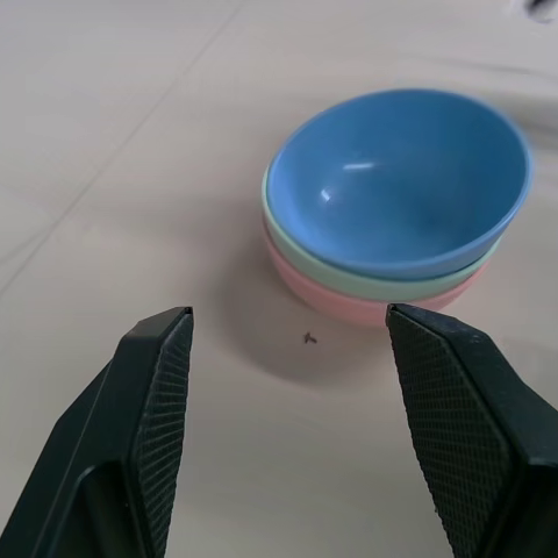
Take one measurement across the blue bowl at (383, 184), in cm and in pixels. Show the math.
Physical span ≈ 13.2 cm
Opposite edges: (267, 184), (529, 184)
Span in the image = 529 − 267 = 262 px
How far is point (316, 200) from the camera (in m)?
0.292
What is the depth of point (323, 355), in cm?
26.6
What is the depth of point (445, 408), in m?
0.073
